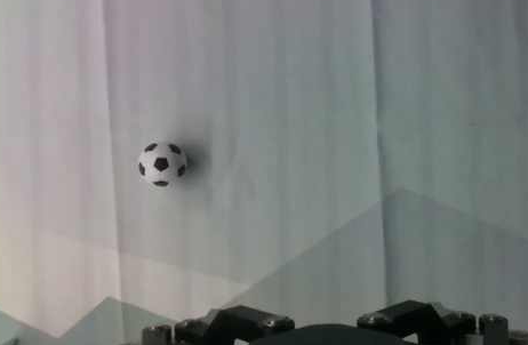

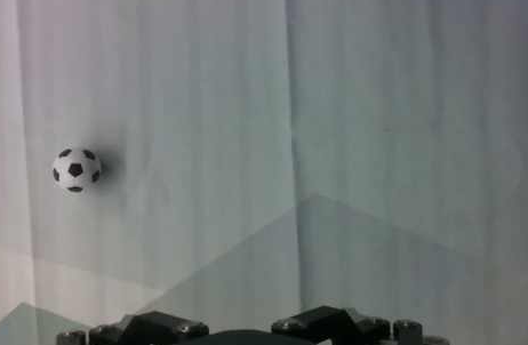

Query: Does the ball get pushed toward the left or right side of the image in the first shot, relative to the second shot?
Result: right
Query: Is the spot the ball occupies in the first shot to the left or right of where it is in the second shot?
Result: right
